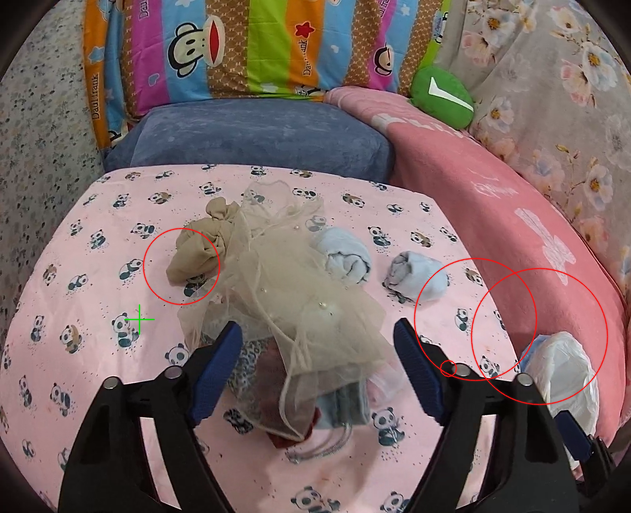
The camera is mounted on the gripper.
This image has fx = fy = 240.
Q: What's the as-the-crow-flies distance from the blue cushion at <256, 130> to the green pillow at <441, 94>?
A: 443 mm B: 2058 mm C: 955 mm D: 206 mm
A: C: 955 mm
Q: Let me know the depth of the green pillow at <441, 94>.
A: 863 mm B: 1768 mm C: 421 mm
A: A: 863 mm
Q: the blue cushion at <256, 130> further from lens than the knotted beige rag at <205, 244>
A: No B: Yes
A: B: Yes
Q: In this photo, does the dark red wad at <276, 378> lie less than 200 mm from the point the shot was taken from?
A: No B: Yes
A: B: Yes
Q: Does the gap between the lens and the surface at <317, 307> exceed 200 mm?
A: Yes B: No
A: B: No
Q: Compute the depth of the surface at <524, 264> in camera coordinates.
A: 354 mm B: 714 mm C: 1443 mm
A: A: 354 mm
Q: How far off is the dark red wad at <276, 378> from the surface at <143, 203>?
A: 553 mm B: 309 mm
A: B: 309 mm
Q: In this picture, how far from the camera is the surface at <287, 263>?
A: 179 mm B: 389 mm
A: A: 179 mm
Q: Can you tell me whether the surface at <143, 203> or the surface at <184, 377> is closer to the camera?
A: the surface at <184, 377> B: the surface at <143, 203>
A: A: the surface at <184, 377>
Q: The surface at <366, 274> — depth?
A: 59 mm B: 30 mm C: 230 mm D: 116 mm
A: C: 230 mm
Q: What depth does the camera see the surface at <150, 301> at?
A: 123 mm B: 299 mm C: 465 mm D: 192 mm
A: D: 192 mm
